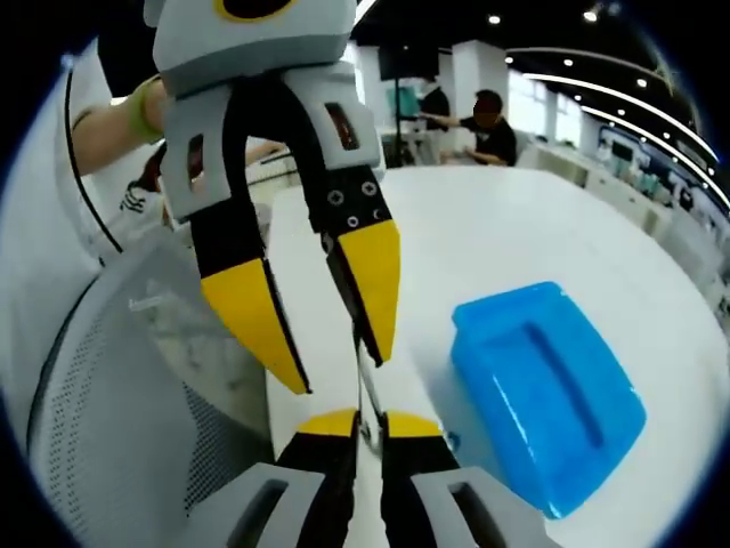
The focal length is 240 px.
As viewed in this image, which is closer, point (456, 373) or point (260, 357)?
point (260, 357)

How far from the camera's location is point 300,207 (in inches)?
19.26

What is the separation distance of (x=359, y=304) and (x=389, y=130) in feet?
7.12

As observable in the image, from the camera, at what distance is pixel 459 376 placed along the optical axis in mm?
184

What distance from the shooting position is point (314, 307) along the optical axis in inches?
10.13

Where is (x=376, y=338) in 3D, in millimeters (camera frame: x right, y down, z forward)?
(3, 15, 79)

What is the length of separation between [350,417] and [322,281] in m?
0.21

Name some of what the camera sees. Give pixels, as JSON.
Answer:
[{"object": "person", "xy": [489, 126]}]

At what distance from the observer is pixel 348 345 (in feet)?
0.71

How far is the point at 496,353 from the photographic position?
0.631ft

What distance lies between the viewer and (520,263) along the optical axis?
29.3 cm

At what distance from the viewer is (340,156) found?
0.231ft

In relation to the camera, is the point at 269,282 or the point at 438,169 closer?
the point at 269,282

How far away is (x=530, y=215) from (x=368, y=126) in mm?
498

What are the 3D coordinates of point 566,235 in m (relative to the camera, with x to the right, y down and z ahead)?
(0.393, -0.113, 0.352)

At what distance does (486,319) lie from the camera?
184 mm

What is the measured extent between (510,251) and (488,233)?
0.188 feet

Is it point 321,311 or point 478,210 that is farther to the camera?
point 478,210
